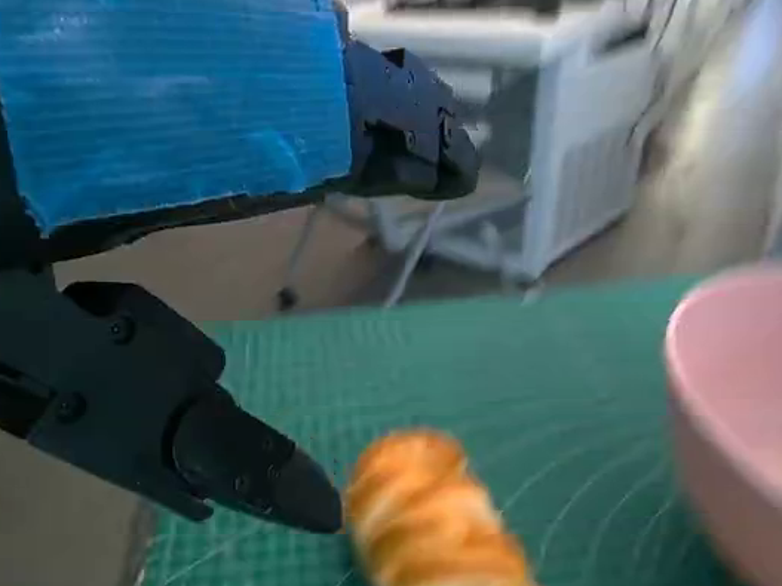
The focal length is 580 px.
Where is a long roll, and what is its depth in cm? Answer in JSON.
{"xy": [438, 539], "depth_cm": 22.3}
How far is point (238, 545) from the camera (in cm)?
27.4
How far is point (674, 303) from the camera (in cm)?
43.5
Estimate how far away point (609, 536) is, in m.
0.27
